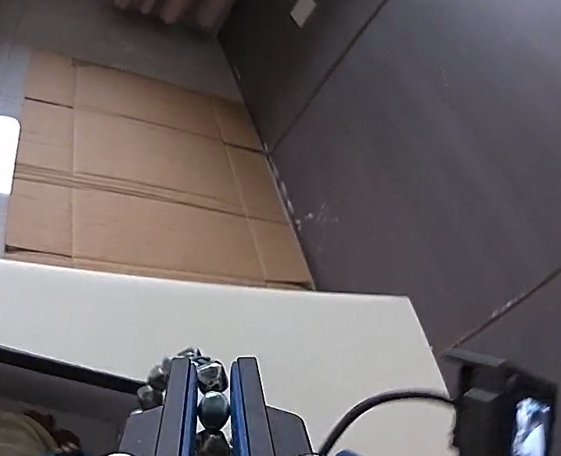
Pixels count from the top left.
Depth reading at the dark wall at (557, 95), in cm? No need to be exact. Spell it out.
seventy centimetres
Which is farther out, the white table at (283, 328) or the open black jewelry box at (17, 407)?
the white table
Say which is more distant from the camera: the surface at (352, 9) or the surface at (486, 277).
the surface at (352, 9)
